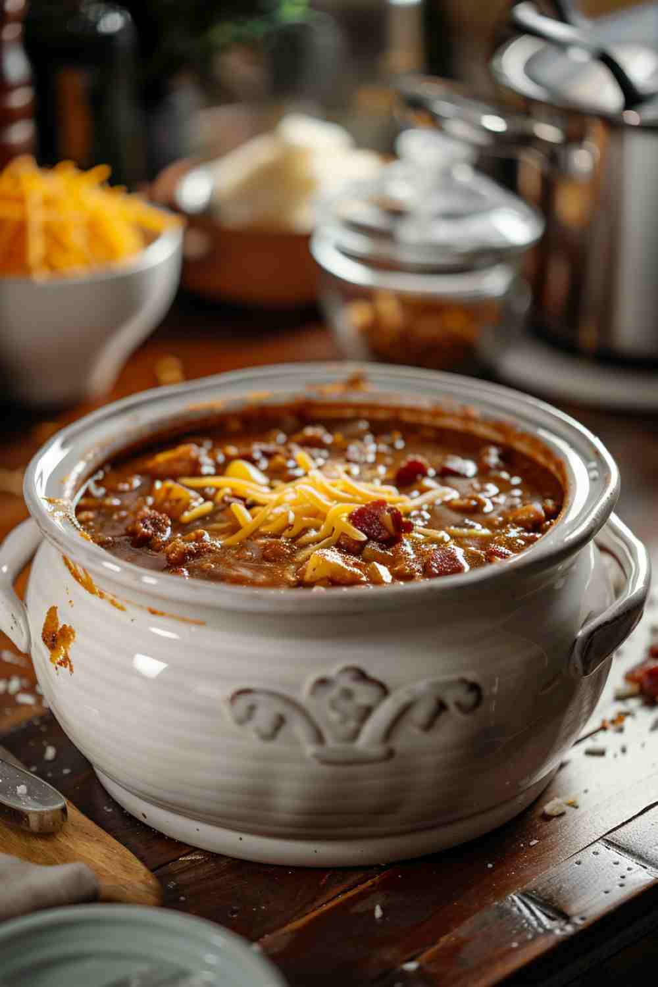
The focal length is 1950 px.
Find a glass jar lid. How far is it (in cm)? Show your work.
Position in the image: (429, 211)
Opposite edges: (319, 207), (539, 215)
Span in the image = √((539 - 319)² + (215 - 207)²) = 220 px
Real span ≈ 11.8 cm
Distance from the camera = focal length · real span / span in the image = 1950 · 11.8 / 220 = 104.6 cm
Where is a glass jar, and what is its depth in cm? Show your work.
Position in the image: (423, 258)
Opposite edges: (379, 359), (468, 148)
Span in the image = √((468 - 379)² + (359 - 148)²) = 229 px
Real span ≈ 12.2 cm
Distance from the camera = focal length · real span / span in the image = 1950 · 12.2 / 229 = 103.9 cm
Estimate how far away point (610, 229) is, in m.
1.030
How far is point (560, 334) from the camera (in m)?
1.082
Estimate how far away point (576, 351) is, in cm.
108.1
